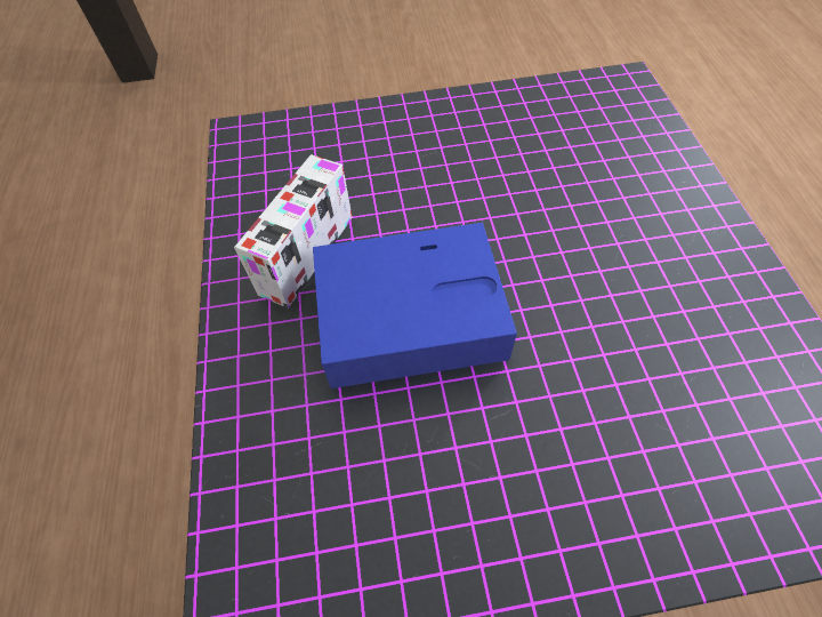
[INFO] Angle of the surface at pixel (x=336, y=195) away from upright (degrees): 0 degrees
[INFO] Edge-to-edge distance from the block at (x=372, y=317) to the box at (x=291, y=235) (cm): 1.3 cm
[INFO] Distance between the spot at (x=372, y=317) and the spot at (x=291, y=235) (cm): 13.8 cm
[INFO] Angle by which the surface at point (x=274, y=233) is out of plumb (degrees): 90 degrees
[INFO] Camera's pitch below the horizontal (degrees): 58 degrees
